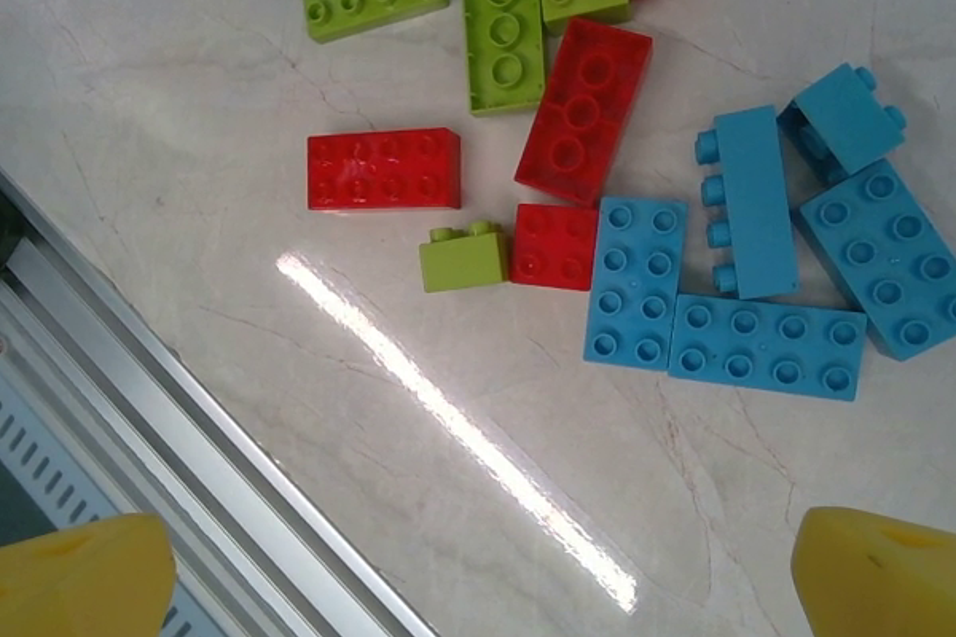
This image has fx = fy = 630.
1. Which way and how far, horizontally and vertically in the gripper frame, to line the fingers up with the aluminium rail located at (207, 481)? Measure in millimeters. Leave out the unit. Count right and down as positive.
-136, 147
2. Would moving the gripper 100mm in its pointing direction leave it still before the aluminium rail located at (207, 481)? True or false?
True.
